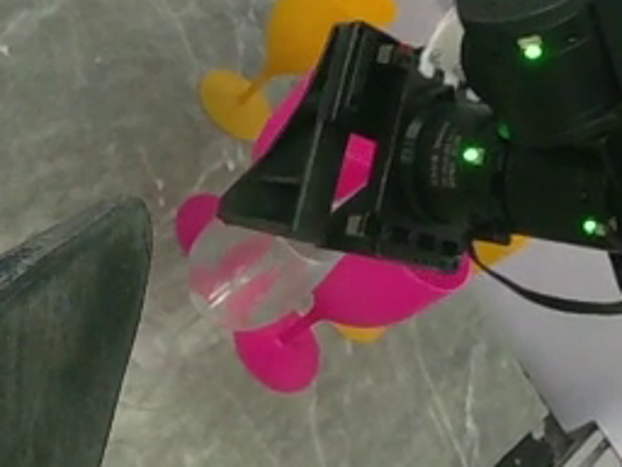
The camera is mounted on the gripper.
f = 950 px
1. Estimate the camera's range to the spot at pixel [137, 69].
77.7 cm
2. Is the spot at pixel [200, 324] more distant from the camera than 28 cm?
yes
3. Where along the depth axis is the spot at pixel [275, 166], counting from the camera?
45.5 cm
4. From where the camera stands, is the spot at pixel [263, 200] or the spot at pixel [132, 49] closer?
the spot at pixel [263, 200]
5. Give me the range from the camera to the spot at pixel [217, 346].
68.4 cm
